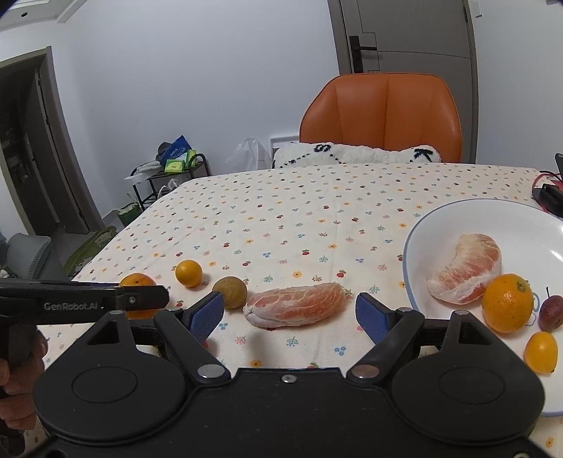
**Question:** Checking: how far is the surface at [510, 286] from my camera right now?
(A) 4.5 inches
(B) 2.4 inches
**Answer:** (A)

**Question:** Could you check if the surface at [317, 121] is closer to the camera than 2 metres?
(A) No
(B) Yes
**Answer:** (B)

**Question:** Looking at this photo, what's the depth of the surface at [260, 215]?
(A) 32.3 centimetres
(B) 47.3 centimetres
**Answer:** (A)

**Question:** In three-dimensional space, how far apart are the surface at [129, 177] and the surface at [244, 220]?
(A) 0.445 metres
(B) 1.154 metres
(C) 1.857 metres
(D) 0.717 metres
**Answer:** (C)

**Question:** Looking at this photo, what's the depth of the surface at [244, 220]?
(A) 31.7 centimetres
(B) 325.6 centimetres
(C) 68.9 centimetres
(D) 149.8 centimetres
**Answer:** (A)

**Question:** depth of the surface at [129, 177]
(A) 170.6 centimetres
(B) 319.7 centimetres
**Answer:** (A)

